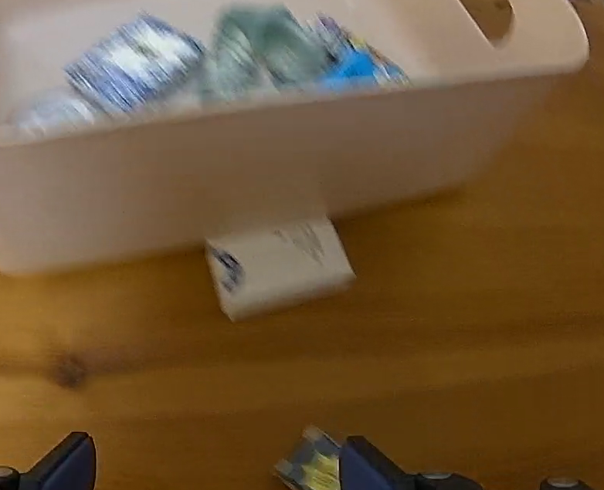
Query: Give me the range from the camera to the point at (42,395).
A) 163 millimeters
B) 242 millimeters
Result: A)
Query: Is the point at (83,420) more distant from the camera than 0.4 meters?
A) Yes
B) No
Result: B)
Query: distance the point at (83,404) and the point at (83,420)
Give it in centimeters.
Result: 0.6 centimeters.
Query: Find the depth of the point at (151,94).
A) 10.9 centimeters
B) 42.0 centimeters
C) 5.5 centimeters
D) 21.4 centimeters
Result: D)
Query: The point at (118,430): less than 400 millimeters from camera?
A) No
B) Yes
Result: B)
